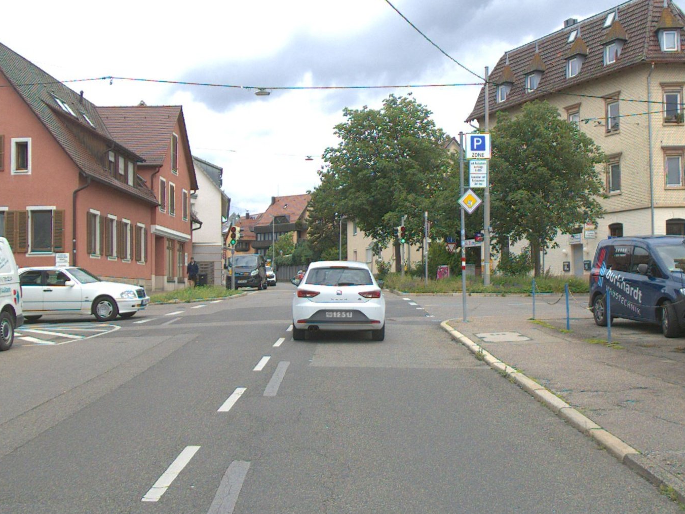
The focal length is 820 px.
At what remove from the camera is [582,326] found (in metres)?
16.5

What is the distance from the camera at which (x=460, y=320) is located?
19.6 metres

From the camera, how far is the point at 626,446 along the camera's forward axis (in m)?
6.57

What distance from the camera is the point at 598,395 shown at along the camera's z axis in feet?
28.9

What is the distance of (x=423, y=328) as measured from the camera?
18.3 m

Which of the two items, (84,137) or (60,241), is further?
(84,137)

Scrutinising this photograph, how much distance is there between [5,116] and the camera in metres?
31.2

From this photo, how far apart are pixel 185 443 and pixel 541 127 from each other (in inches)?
1269

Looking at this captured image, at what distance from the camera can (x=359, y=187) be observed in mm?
47251

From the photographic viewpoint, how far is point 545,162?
3663 cm

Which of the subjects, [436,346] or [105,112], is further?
[105,112]

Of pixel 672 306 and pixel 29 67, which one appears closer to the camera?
pixel 672 306

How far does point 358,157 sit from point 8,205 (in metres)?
21.2

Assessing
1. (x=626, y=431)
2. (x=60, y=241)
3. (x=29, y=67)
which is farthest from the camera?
(x=29, y=67)

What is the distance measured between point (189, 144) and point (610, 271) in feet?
109

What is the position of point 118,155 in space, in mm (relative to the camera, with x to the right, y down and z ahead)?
(-9618, -4153, 35514)

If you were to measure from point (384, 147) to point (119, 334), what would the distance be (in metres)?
30.9

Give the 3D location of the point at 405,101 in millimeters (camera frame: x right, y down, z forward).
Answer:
(3732, -8713, 48110)

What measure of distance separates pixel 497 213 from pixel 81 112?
67.9 ft

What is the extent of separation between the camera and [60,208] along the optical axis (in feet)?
101

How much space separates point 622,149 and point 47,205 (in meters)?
30.2

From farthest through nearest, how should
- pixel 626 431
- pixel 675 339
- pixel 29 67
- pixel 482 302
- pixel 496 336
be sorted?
pixel 29 67, pixel 482 302, pixel 496 336, pixel 675 339, pixel 626 431

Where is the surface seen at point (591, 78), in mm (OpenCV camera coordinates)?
(14175, -9700, 46137)
